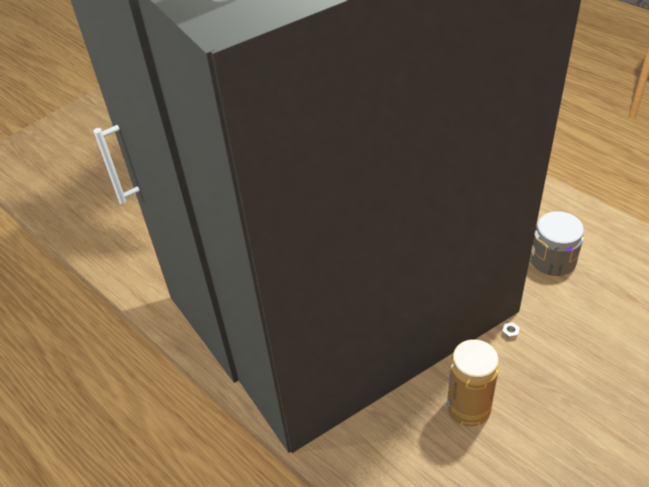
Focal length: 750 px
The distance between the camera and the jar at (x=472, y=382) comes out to one hundred twelve centimetres.
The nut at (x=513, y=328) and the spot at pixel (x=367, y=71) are seventy centimetres apart.
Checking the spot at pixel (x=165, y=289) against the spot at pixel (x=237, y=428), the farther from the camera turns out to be the spot at pixel (x=237, y=428).
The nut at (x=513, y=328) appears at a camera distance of one hundred thirty-three centimetres.
